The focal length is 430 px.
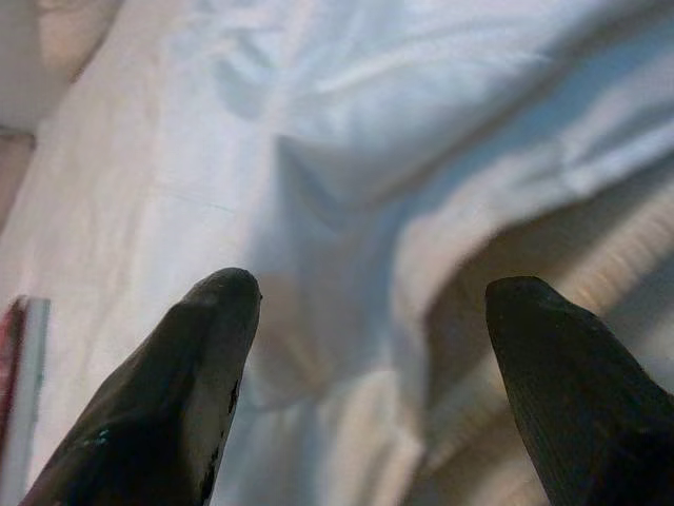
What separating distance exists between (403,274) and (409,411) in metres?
0.044

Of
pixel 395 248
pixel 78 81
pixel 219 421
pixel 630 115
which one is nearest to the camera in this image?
pixel 219 421

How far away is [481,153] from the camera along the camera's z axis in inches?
4.51

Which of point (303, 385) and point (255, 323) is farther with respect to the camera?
point (303, 385)

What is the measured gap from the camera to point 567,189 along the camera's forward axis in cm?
10.8

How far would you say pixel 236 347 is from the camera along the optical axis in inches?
3.28

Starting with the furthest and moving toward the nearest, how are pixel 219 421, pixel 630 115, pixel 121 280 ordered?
pixel 121 280, pixel 630 115, pixel 219 421

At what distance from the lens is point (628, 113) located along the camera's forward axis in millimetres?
104

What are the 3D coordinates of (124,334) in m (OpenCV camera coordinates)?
(-0.121, 0.045, 0.240)

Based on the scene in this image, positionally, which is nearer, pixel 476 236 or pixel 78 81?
pixel 476 236

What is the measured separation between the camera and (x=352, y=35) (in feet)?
0.541

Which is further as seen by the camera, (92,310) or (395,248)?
(92,310)

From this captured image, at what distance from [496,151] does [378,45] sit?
65 mm

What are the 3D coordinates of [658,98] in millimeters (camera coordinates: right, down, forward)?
(76, -37, 102)

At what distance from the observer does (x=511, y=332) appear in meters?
0.089

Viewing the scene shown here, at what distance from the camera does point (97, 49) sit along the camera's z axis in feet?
2.965

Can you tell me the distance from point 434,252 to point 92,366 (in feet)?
0.826

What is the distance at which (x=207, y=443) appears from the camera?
6.9 centimetres

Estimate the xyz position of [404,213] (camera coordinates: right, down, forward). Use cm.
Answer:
(1.9, -1.2, 12.6)

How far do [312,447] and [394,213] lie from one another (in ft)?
0.270

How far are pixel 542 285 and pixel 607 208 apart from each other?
3.8 centimetres

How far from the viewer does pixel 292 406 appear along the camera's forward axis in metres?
0.145
